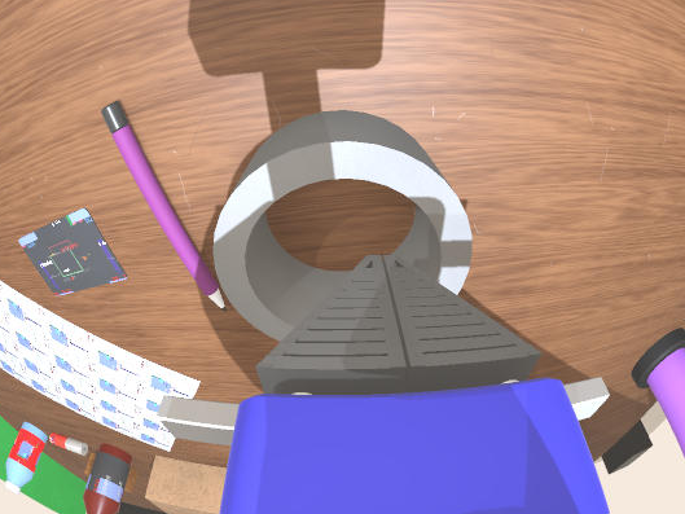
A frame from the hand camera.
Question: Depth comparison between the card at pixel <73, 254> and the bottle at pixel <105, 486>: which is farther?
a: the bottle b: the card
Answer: a: the bottle

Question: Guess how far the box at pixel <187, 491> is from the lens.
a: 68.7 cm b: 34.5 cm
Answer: b: 34.5 cm

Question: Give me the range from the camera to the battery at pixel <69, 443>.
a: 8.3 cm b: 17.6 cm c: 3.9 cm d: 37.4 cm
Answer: d: 37.4 cm

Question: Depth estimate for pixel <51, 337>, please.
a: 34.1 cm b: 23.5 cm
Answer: b: 23.5 cm

